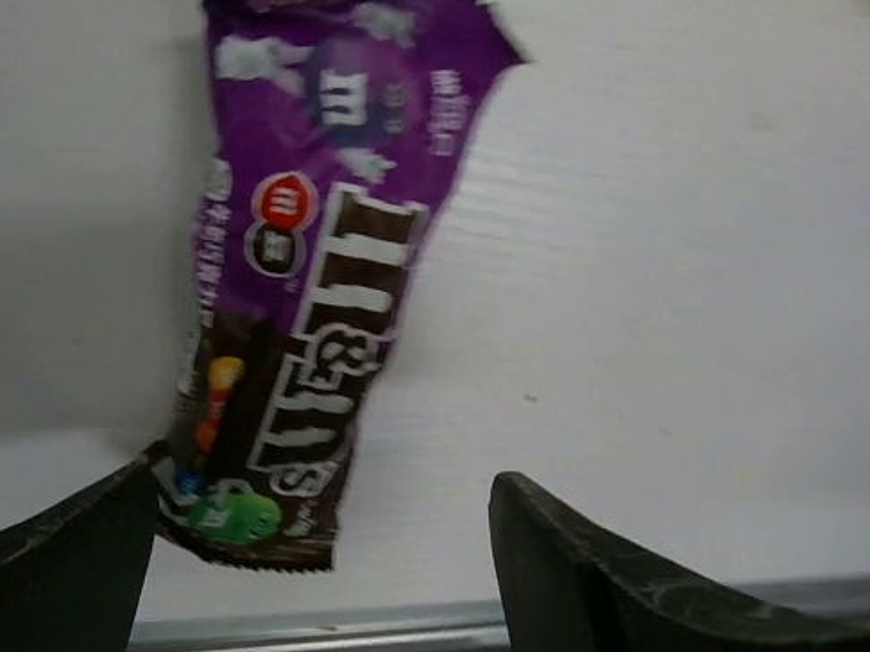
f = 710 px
Tell me how far the end effector's fingertips are from the dark purple candy bar near (351,86).
3.1 inches.
